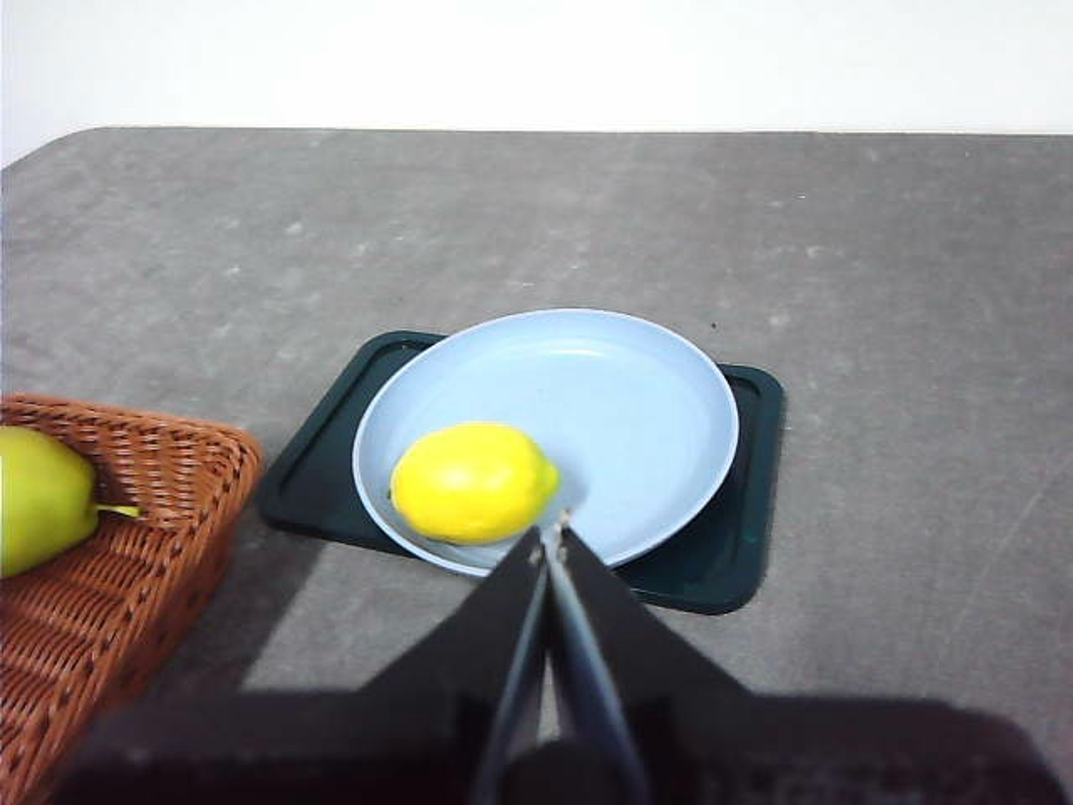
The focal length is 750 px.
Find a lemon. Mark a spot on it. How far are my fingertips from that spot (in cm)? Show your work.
Where the fingertips would meet: pixel (555, 582), depth ≈ 12.3 cm
Lemon: pixel (471, 483), depth ≈ 33.6 cm
Ahead = object depth - fingertip depth = 33.6 - 12.3 = 21.3 cm
Right of the fingertips ≈ -3.6 cm
Down from the fingertips ≈ 0.8 cm
Straight-line distance = sqrt(ahead^2 + right^2 + down^2) = sqrt(21.3^2 + (-3.6)^2 + 0.8^2) = 21.6 cm
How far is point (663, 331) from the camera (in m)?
0.436
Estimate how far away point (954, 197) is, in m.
0.567
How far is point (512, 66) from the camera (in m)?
0.722
